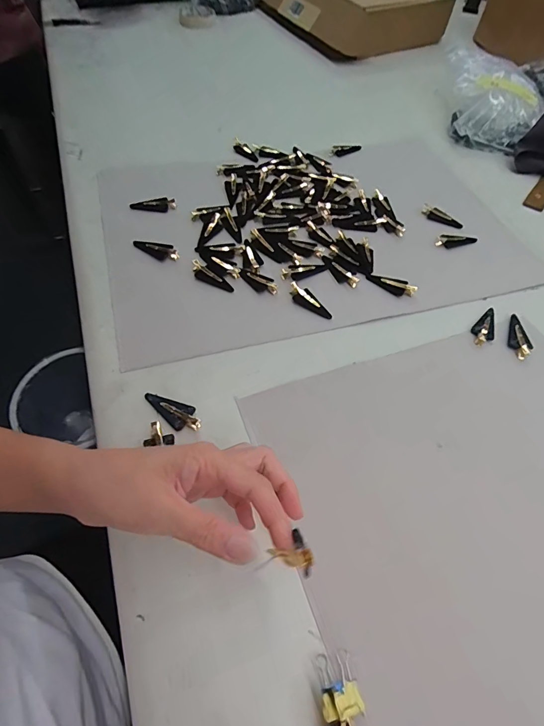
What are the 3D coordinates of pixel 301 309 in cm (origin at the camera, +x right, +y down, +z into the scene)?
(3.5, -6.3, 45.9)

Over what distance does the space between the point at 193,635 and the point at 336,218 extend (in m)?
0.505

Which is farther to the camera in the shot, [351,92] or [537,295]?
[351,92]

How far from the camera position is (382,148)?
65.9 centimetres

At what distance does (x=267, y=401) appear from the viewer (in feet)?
1.261

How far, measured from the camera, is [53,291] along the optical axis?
1276 millimetres

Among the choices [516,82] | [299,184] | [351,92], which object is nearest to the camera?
[299,184]

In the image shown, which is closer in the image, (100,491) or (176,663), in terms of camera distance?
(100,491)

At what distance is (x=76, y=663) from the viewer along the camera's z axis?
347 mm

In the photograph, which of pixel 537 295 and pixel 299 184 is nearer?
pixel 537 295

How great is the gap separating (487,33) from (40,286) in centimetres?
138.3

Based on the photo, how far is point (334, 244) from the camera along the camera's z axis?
0.517 meters

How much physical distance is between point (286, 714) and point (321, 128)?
105.9cm

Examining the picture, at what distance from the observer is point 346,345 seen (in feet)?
1.405

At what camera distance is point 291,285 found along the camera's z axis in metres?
0.470

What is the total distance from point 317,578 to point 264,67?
920 mm

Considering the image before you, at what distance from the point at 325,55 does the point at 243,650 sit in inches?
41.55

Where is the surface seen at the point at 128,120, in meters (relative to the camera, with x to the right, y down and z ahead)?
(-0.238, -0.402, 0.649)

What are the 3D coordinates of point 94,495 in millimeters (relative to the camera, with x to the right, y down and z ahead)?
(-105, 78, 232)

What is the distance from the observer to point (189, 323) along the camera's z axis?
43.0 cm

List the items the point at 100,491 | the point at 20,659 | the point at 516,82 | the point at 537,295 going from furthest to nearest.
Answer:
the point at 516,82 > the point at 537,295 > the point at 20,659 > the point at 100,491

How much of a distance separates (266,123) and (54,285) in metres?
0.851

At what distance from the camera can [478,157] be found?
0.668m
